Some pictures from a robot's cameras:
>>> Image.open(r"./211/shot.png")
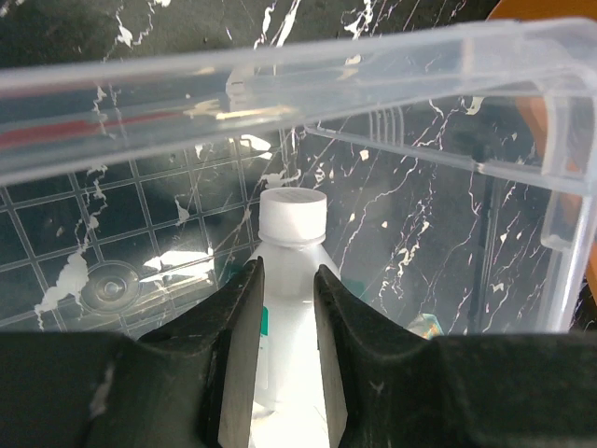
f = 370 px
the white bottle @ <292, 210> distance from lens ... 0.145 m
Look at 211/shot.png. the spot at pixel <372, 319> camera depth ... 0.088 m
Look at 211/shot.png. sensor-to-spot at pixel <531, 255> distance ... 0.327 m
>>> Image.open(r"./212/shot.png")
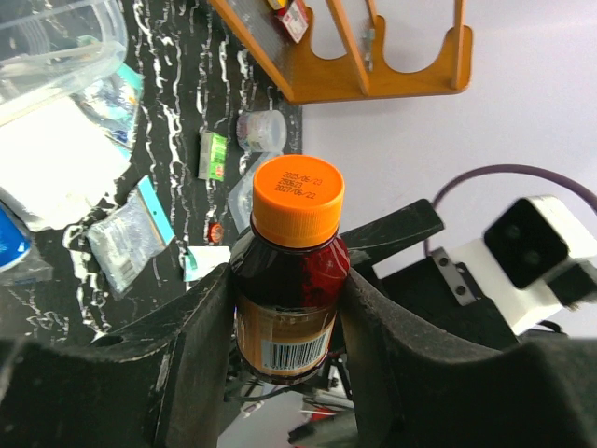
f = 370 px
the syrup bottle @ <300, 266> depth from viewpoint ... 0.117 m
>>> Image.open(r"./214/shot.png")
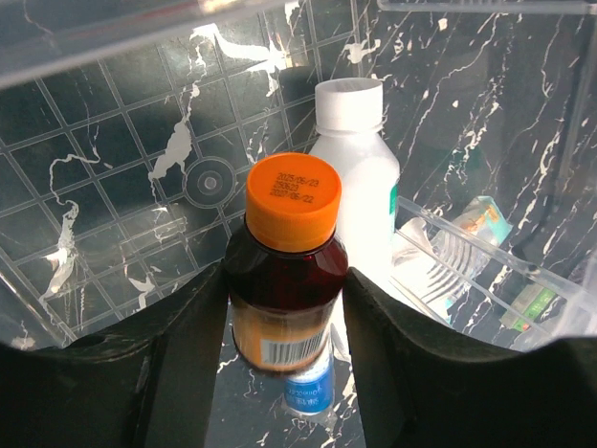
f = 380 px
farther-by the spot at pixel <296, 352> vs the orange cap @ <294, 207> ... 0.038 m
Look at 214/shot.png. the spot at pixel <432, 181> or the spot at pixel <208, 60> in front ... the spot at pixel <208, 60>
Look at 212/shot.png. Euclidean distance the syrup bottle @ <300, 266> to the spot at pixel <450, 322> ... 0.131 m
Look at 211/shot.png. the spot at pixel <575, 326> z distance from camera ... 0.433 m
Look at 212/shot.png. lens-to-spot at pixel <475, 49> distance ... 0.661 m
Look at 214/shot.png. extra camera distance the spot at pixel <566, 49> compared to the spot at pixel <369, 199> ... 0.082 m
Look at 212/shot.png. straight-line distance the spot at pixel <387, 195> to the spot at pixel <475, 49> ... 0.309 m
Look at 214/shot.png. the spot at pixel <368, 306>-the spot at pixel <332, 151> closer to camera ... the spot at pixel <368, 306>
